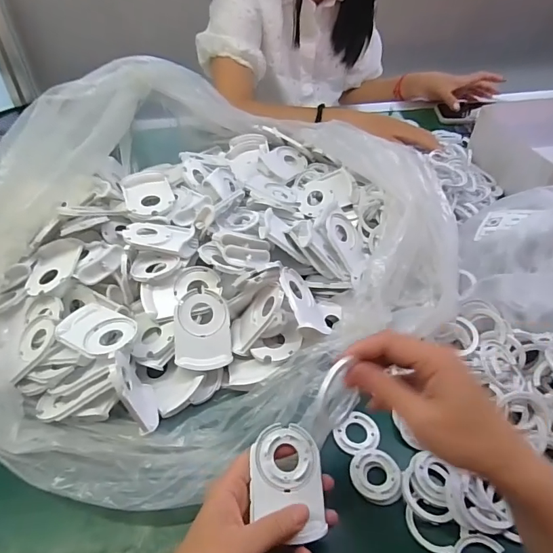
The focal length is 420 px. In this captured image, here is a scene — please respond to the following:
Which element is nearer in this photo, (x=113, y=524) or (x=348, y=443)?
(x=113, y=524)

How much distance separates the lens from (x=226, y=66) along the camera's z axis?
0.80 m

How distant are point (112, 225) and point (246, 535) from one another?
15.49 inches

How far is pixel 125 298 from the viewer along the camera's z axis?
1.580 ft

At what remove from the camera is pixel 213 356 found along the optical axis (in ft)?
1.43

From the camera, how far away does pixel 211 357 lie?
43.5 centimetres

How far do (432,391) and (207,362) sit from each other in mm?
229

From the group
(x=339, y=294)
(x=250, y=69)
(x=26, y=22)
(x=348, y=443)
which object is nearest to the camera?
(x=348, y=443)

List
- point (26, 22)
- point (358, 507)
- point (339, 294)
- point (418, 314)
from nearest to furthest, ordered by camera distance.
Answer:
point (358, 507) < point (418, 314) < point (339, 294) < point (26, 22)

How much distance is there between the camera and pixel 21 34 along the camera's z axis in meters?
1.42

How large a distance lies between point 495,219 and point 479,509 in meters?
0.33

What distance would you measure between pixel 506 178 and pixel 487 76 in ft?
1.02

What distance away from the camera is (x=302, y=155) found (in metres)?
0.68

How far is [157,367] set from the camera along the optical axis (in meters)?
0.43

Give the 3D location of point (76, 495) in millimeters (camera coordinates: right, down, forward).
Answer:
(-167, 182, 344)

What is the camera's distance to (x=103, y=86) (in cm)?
53.3

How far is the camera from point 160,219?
510mm

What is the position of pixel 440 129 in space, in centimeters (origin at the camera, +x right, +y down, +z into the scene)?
(32.7, -29.2, 86.5)

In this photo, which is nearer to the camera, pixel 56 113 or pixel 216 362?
pixel 216 362

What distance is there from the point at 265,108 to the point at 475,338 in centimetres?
62.6

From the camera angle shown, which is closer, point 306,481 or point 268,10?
point 306,481

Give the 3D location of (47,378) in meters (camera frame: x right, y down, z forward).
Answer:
(-0.226, 0.101, 0.411)

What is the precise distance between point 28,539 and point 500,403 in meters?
0.44
